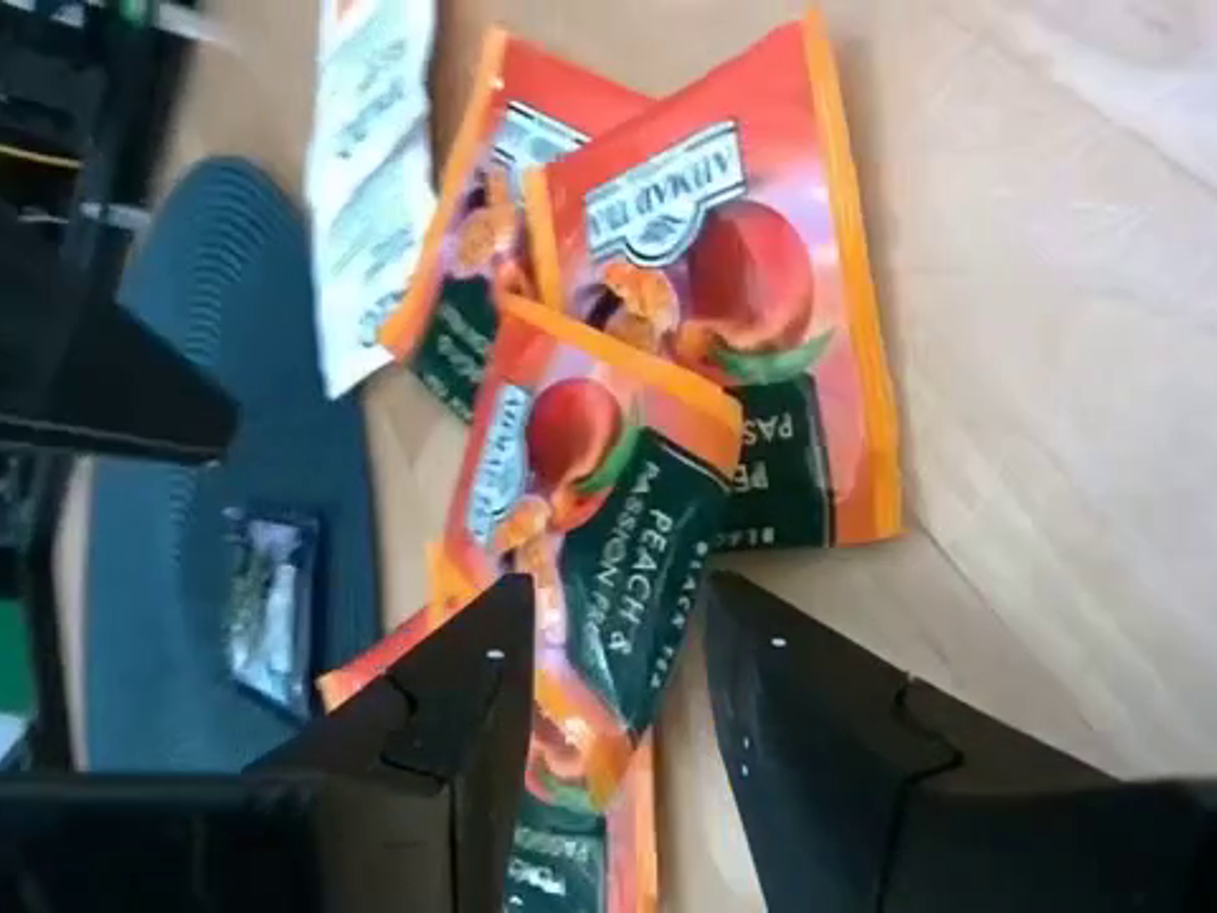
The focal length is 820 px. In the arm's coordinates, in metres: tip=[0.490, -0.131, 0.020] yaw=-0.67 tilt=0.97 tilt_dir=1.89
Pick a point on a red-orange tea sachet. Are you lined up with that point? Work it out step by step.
Red-orange tea sachet: at (693, 216)
Going straight down, the gripper lands at: (683, 608)
Error right in the image ~ 0.004 m
Error up in the image ~ 0.057 m
Image right, in the arm's axes = (cos(yaw), sin(yaw)) = (cos(-0.67), sin(-0.67)) = (0.784, -0.621)
Image up, in the arm's axes = (-sin(yaw), cos(yaw)) = (0.621, 0.784)
Move = error right * image right + error up * image up = 0.004 * (0.784, -0.621) + 0.057 * (0.621, 0.784) = (0.039, 0.042) m
Target = tip + move = (0.490, -0.131) + (0.039, 0.042) = (0.529, -0.089) m
Distance to move = sqrt(0.039**2 + 0.042**2) = 0.057 m
Lined up (within 0.02 m)? 0.057 >= 0.02, so no
